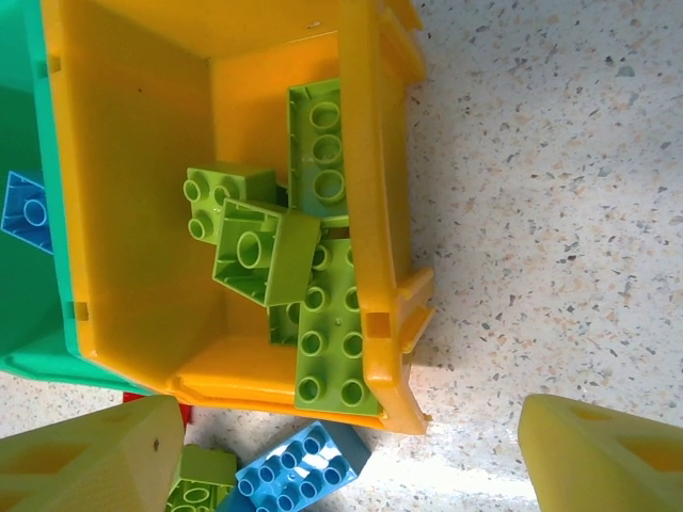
Input: How far the fingers are from the yellow bin at 167,85? Roughly is fine. Don't use digits.
Output: sixteen centimetres
Input: If the end effector travels 7.3 centimetres straight along where it's pointed, does it stop short of the blue lego at 25,210? Write 1 for yes and 0 for no.
Output: 1
Input: Relative to my gripper, is the blue lego at 25,210 on the left or the right?
Output: left
